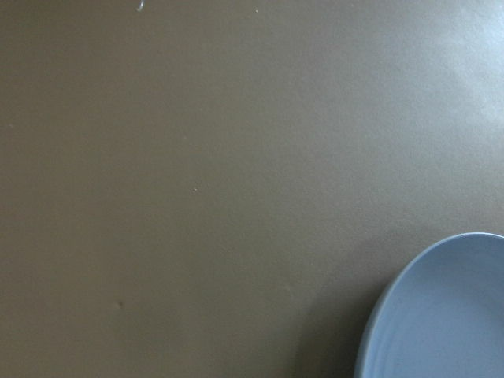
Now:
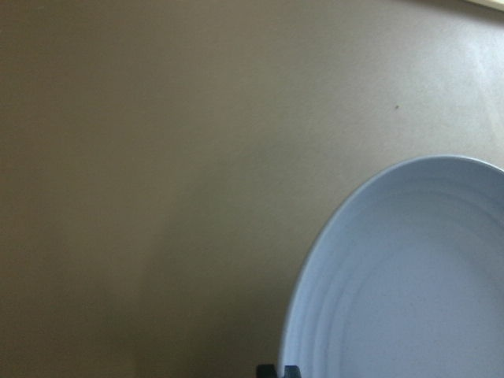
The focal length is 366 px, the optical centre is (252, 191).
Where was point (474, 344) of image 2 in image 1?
out of view
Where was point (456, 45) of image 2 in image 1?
out of view
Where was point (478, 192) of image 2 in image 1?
out of view
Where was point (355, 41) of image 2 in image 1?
out of view
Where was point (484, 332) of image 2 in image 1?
out of view
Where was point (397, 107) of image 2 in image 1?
out of view
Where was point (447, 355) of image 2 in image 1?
out of view
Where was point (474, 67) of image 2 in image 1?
out of view
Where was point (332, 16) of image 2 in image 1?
out of view
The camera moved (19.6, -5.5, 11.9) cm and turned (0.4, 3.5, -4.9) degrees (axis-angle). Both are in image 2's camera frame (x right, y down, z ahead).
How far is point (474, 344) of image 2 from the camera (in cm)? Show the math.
In image 1: out of view, so can't triangulate
Depth by eye ≈ 21.0 cm
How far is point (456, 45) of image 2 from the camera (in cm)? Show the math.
In image 1: out of view, so can't triangulate
Depth by eye ≈ 35.2 cm
